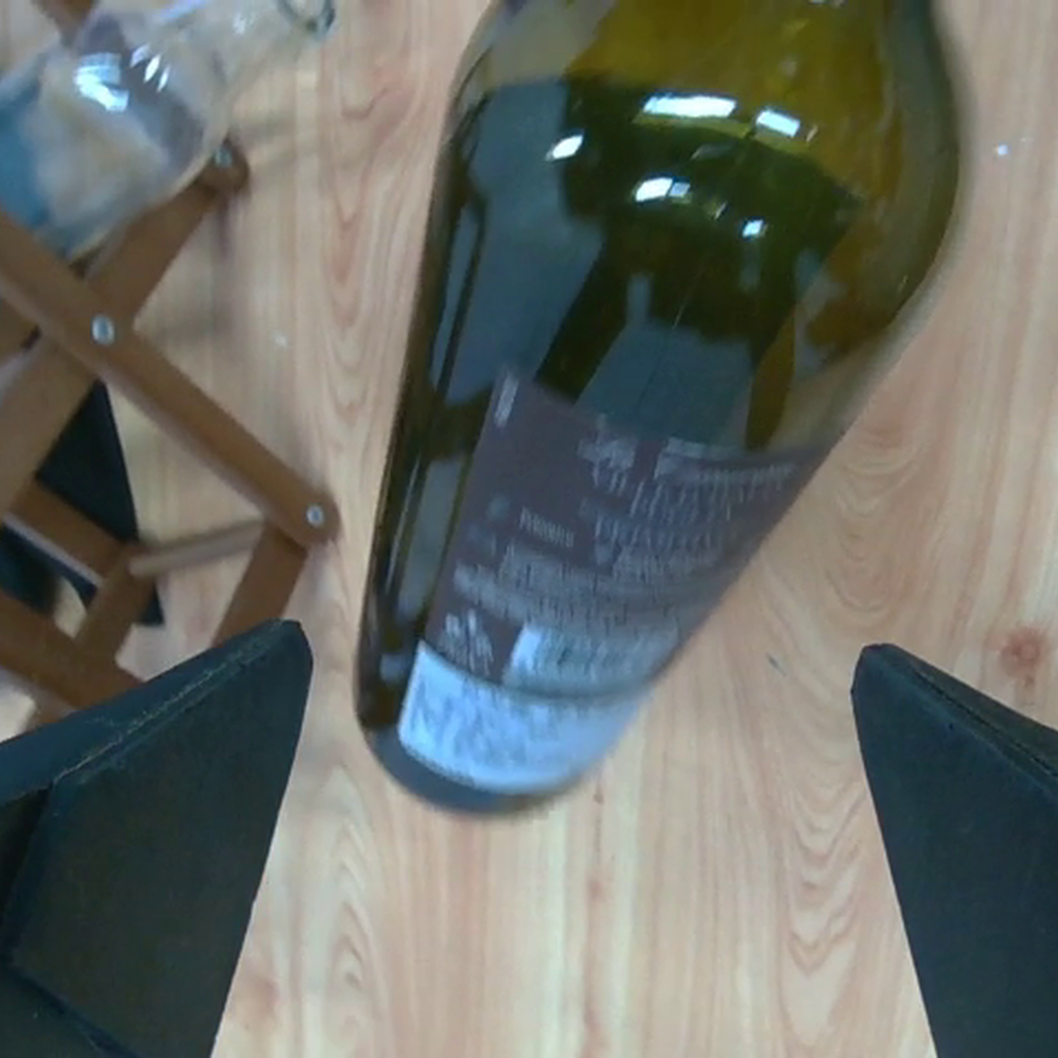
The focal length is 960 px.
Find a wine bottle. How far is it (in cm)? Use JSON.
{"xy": [627, 419], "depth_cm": 12.6}
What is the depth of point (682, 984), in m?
0.350
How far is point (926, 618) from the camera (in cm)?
29.0
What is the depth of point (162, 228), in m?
0.353
